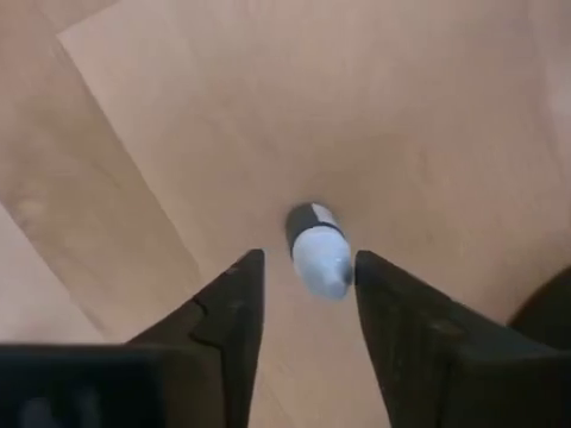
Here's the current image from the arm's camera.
Estimate how far from the lens the surface at 44,164 is. Tell me briefly.
Answer:
Approximately 0.125 meters.
Of the two, the surface at 146,94 and the surface at 224,354, which is closest to the camera? Answer in a sentence.
Answer:
The surface at 224,354 is nearer.
Distance of the surface at 115,269 from the lens? Answer in a sentence.
Answer:
That's 0.139 meters.
Depth to the surface at 39,323, please. Answer in a sentence.
Answer:
Its depth is about 0.141 meters.
From where this photo was taken, how far away is the surface at 205,199? Tell me briefly.
Answer:
0.135 meters.
For this image, determine the depth of the surface at 355,51. Tell me briefly.
Answer:
Looks like 0.127 meters.
